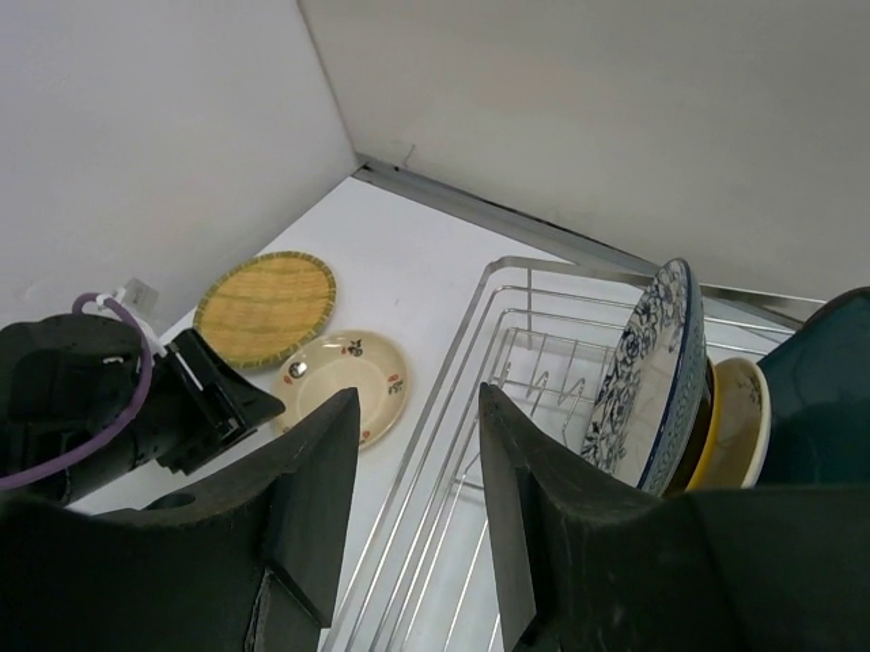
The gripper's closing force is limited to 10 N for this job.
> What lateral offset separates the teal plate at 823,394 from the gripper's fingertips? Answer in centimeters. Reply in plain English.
23.8 centimeters right to line up with the teal plate at 823,394.
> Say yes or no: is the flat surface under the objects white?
Yes, it is white.
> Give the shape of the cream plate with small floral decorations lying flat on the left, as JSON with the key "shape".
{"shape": "round"}
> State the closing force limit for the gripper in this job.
10 N
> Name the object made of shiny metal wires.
A dish rack
